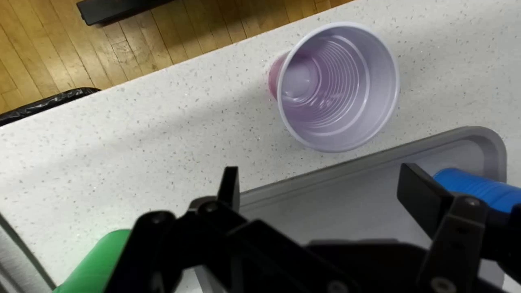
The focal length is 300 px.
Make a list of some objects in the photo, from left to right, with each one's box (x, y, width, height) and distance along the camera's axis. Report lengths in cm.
black trash bag: [0, 87, 101, 40]; 60.8 cm
green plastic cup: [53, 230, 78, 63]; 25.5 cm
gray plastic tray: [239, 127, 267, 159]; 37.7 cm
purple plastic cup: [268, 22, 131, 131]; 28.5 cm
blue plastic cup: [433, 168, 88, 45]; 30.0 cm

